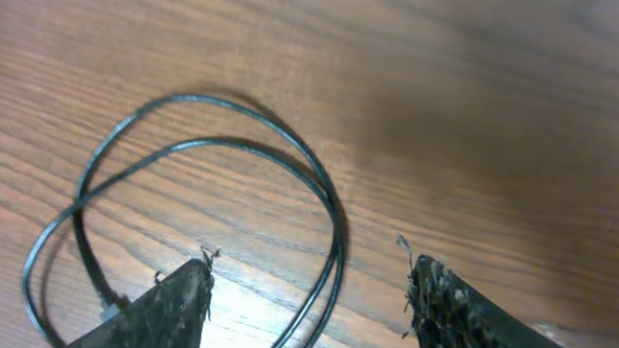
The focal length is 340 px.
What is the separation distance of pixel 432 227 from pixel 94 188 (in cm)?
23.5

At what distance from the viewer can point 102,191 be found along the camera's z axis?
237mm

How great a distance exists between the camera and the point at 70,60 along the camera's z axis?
252 millimetres

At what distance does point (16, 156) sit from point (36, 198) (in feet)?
0.12

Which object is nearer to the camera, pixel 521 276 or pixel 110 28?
pixel 521 276

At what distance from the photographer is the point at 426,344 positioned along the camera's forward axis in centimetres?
7.5

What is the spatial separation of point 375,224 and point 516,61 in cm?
14.9

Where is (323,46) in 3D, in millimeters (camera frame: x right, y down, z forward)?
(10, -92, 243)

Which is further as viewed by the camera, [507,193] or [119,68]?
[119,68]

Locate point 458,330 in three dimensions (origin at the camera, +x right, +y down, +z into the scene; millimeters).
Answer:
(28, 30, 64)

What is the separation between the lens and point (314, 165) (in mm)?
232

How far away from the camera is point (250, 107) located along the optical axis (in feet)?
0.79

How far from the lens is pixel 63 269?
9.12 inches

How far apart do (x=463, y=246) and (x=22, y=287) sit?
0.987ft

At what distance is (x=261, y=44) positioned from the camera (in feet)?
0.81

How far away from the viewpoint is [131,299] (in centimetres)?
22.7

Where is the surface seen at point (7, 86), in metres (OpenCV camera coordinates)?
(-0.231, -0.067, 0.252)

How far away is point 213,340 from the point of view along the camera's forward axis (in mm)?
220

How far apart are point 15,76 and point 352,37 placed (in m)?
0.26

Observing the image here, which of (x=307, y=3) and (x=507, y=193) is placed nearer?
(x=507, y=193)

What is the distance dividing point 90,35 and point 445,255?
30.4 cm
